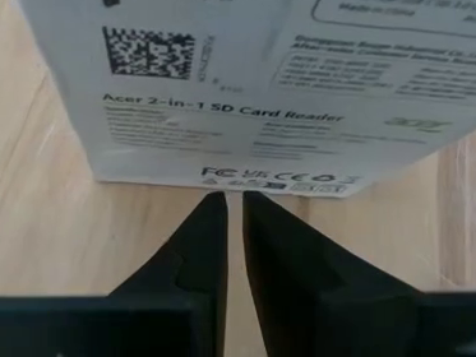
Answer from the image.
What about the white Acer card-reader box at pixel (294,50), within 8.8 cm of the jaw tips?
yes

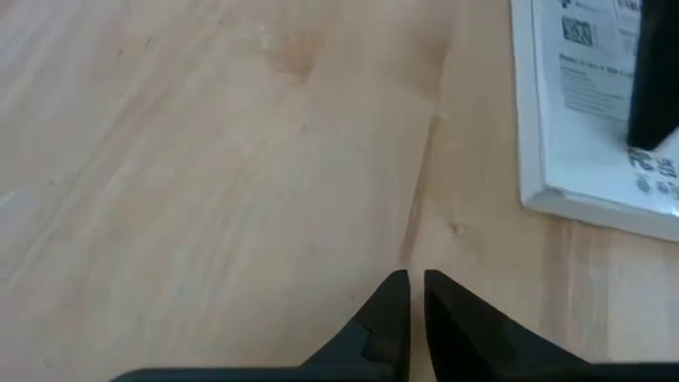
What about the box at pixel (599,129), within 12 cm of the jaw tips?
yes

